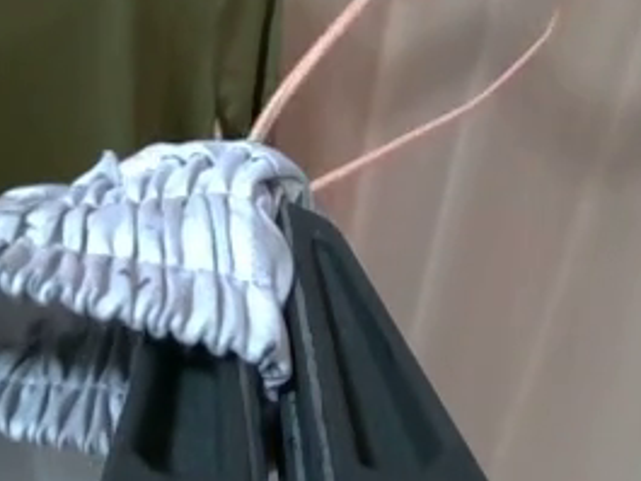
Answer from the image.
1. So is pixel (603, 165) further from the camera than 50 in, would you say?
no
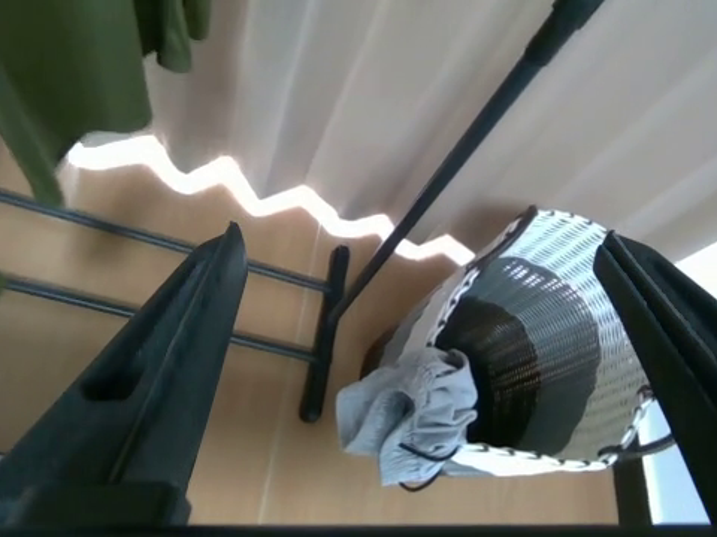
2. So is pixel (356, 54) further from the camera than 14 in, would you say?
yes
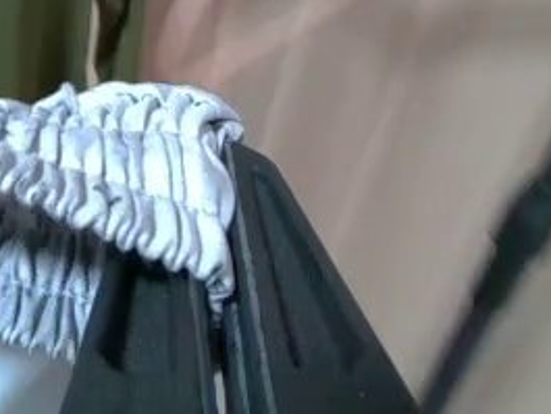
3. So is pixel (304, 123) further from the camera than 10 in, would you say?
yes
